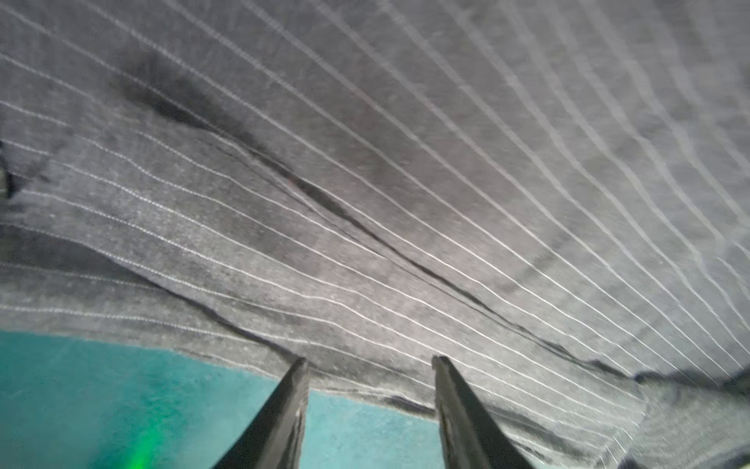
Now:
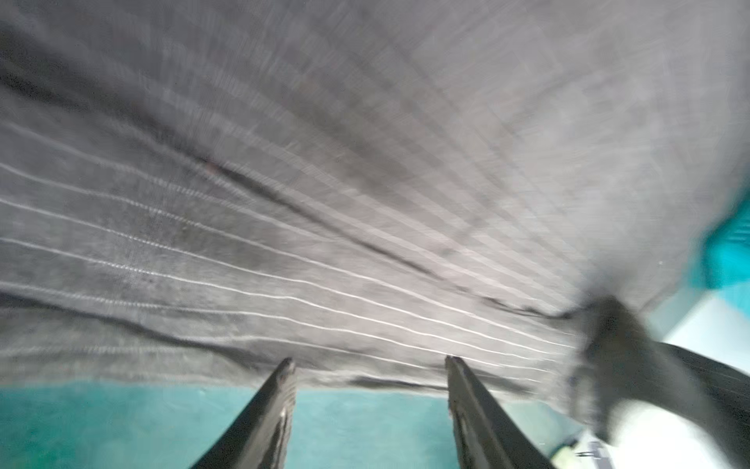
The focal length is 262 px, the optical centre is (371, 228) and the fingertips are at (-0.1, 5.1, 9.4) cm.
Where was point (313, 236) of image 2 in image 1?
[372, 253]
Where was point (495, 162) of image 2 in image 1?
[568, 202]
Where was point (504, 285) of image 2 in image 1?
[569, 333]
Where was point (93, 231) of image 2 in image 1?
[191, 225]
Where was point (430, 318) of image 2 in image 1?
[479, 352]
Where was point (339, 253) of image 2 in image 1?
[394, 273]
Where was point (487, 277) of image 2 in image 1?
[550, 322]
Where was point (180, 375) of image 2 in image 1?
[240, 362]
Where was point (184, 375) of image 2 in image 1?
[243, 364]
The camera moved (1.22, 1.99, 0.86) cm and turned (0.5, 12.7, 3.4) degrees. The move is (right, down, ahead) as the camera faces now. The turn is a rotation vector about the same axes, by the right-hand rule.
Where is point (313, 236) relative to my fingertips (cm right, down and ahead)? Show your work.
In image 1: (372, 253)
Lens distortion: small, but non-square pixels can throw off triangulation
Depth by eye ≈ 12.2 cm
Right of the camera = (x - centre x) × depth / focal length = (313 - 371) × 12.2 / 262 = -2.7 cm
Down from the camera = (y - centre y) × depth / focal length = (236 - 228) × 12.2 / 262 = 0.4 cm
Offset = (right, down, depth) - fingertips = (-2.7, 0.4, 12.2) - (-0.1, 5.1, 9.4) = (-2.6, -4.7, 2.8) cm
Between the fingers? no
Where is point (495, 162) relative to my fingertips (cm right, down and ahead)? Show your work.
In image 1: (568, 202)
Lens distortion: small
Without the rotation = (568, 202) rotated by (-0.5, -12.7, -3.4) degrees = (487, 199)
Parallax in y = 199 - 162 = 37 px
Pixels from centre = 199 - 228 = -29 px
Depth = (focal length × move down - pixels from centre × move ahead) / parallax = (262 × 1.99 - (-29) × 0.86) / 37 = (521.38 - (-24.94)) / 37 = 546.32 / 37 = 14.8 cm
Right of the camera ≈ 7.0 cm
Down from the camera ≈ -3.5 cm
Offset = (right, down, depth) - fingertips = (7.0, -3.5, 14.8) - (-0.1, 5.1, 9.4) = (7.1, -8.6, 5.4) cm
Between the fingers? no
